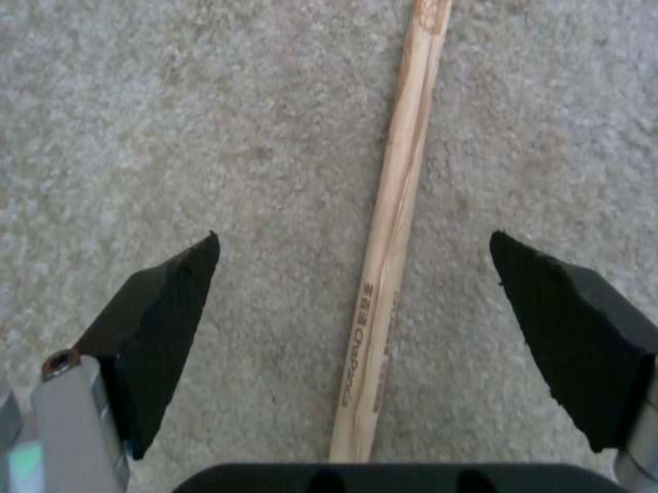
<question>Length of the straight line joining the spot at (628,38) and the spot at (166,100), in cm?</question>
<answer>20.0 centimetres</answer>
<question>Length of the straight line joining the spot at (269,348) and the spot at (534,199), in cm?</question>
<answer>12.0 centimetres</answer>
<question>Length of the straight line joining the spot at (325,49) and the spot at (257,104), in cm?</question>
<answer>3.6 centimetres</answer>
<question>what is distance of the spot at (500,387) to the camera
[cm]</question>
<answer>13.3 centimetres</answer>
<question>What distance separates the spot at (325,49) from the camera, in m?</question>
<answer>0.149 metres</answer>
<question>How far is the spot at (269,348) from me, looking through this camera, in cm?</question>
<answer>14.3 centimetres</answer>
